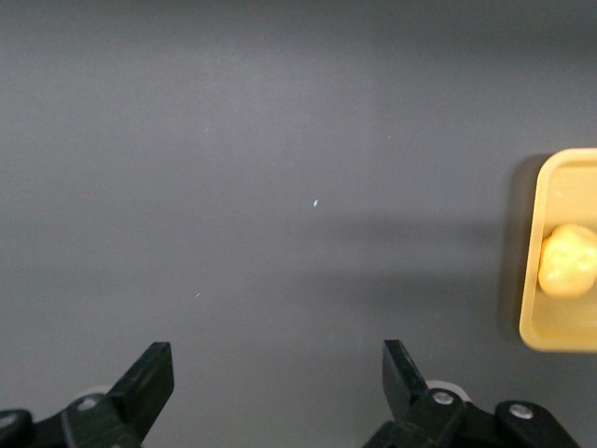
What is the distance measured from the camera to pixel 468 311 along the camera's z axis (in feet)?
1.657

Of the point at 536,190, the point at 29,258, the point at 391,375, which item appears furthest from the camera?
the point at 29,258

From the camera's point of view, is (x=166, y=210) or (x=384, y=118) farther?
(x=166, y=210)

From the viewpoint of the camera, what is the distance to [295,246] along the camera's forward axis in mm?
501

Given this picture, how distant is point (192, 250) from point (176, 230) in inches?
1.42

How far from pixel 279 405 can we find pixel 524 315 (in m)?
0.376

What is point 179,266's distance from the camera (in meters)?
0.519

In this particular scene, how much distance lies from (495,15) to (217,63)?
339mm

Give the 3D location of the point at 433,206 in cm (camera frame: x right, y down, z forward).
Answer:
(17.4, -2.8, 47.6)

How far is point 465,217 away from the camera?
1.563ft

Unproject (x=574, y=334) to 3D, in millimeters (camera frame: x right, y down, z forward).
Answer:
(371, 145, 488)

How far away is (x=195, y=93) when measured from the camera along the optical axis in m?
0.465

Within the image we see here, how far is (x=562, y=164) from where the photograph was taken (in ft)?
1.437

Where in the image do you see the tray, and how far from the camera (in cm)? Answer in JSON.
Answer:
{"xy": [534, 327], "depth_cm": 49.2}

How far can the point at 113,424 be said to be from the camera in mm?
91

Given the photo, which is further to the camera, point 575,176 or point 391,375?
point 575,176

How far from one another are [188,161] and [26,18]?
0.878 feet

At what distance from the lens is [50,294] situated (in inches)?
21.39
